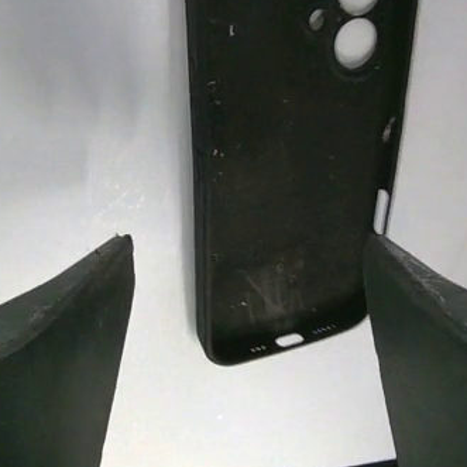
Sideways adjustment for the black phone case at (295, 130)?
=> 1.6 centimeters right
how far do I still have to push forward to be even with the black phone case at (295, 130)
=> 5.2 centimeters
